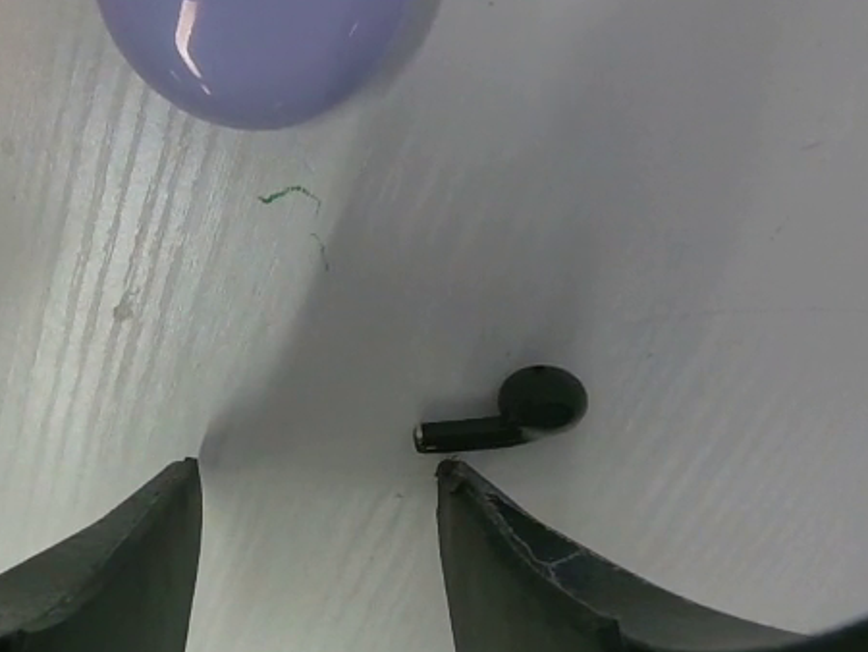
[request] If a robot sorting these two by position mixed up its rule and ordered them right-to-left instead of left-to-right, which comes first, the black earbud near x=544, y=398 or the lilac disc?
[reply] The black earbud
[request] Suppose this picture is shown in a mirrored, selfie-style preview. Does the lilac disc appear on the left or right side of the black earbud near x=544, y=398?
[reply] Right
